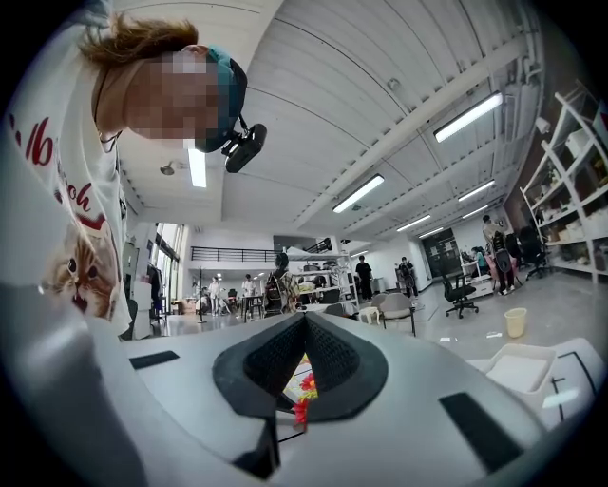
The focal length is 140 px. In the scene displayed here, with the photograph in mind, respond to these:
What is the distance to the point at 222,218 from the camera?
3.14m

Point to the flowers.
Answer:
[304, 385]

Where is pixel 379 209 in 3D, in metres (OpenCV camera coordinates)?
(2.145, -0.945, 3.904)

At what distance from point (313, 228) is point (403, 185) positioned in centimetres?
274.2

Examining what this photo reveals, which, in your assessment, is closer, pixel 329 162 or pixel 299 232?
pixel 329 162

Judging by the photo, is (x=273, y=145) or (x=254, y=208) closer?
(x=273, y=145)

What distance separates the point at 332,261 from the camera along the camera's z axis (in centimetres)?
395.7

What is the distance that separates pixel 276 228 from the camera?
391.6cm

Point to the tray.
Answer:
(519,366)

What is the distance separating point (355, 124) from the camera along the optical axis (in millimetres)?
1532

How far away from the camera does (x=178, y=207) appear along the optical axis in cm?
252.5

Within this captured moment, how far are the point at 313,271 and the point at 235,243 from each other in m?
4.22

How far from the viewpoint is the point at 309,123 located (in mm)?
1499

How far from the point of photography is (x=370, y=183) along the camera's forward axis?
2.18m

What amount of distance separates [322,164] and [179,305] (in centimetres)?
777.8

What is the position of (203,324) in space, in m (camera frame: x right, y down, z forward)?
(-3.157, 2.549, 3.488)

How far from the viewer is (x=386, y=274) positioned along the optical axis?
5.00 meters

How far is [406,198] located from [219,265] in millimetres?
7227

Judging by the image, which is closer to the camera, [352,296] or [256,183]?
[256,183]
